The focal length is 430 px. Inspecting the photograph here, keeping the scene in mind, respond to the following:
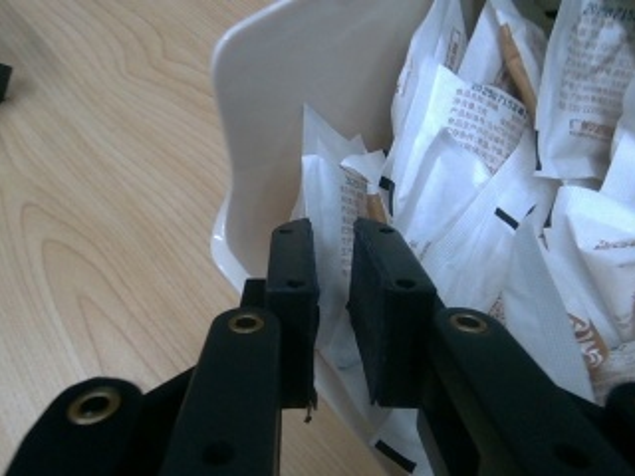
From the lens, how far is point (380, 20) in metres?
0.122

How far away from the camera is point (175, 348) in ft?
0.551

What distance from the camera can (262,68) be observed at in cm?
10.4

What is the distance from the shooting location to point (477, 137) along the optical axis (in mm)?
118

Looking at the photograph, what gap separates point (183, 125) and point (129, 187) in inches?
1.89

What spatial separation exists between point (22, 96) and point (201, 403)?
0.278 meters

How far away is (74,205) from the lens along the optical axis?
0.673 ft

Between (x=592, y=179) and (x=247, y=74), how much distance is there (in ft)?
0.301

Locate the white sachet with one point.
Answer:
[336, 260]

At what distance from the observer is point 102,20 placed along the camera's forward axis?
11.50 inches

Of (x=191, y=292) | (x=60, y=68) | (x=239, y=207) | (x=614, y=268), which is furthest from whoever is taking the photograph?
(x=60, y=68)

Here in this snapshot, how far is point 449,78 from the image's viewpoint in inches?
4.71

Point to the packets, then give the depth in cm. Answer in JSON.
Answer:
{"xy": [473, 149], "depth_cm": 11.8}

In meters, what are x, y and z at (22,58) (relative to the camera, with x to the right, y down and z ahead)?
(-0.194, -0.119, 0.270)

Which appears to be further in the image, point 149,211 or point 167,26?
point 167,26

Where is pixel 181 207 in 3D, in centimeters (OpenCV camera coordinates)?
(-6.6, -1.5, 20.5)

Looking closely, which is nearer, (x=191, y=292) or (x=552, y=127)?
(x=552, y=127)

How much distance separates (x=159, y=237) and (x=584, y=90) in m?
0.167

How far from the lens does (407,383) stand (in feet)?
0.262

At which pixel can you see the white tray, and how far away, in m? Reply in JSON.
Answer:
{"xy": [266, 119], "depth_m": 0.116}
